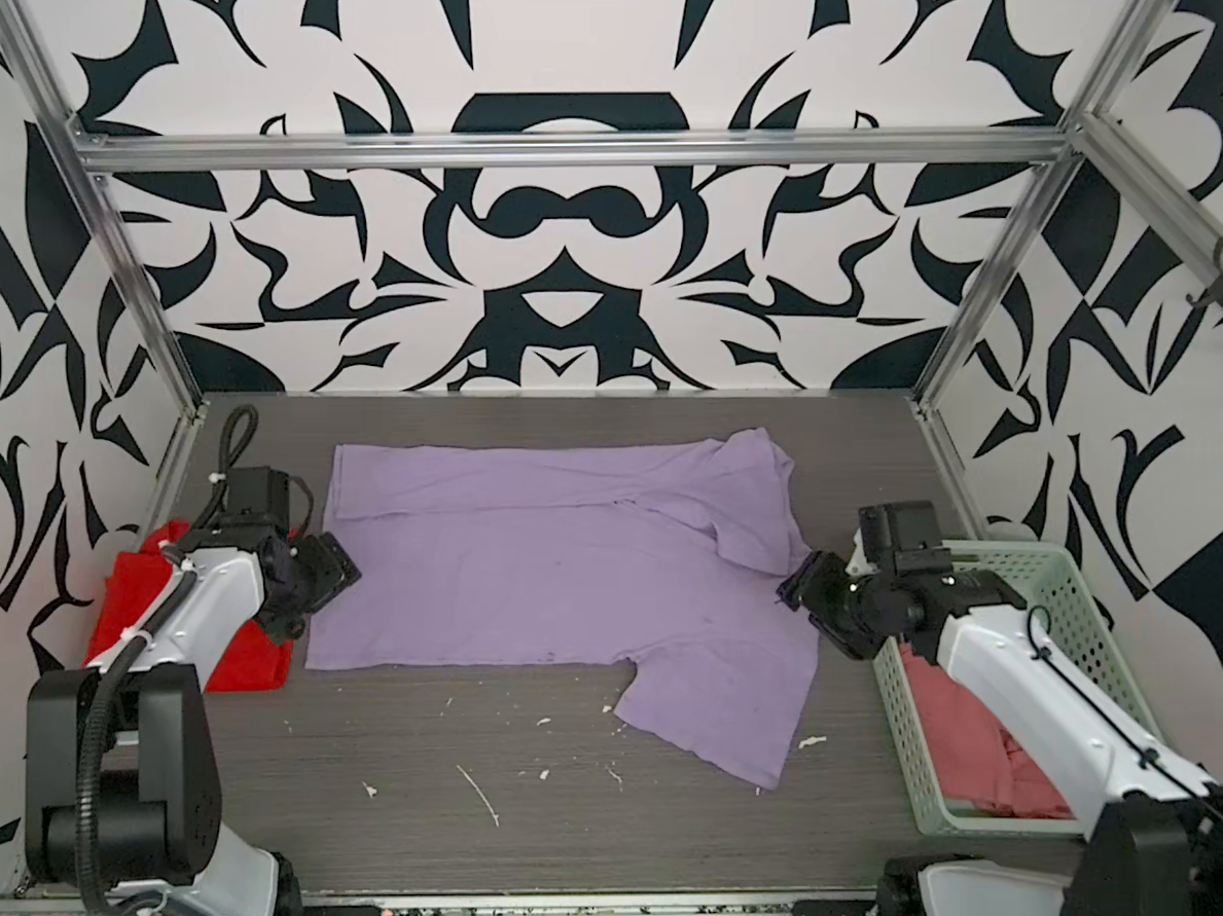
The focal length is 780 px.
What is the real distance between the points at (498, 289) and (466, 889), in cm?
76.9
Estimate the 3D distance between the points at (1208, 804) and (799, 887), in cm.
44.1
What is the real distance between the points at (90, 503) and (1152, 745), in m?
1.103
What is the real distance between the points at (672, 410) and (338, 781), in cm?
74.6
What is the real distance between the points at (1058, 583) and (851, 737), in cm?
34.1
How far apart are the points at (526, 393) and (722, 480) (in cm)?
35.0
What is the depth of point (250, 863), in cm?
62.7
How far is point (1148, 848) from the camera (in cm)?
40.9
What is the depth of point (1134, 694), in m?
0.841
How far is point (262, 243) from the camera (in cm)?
108.5
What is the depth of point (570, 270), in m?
1.116
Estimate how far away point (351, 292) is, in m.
1.139
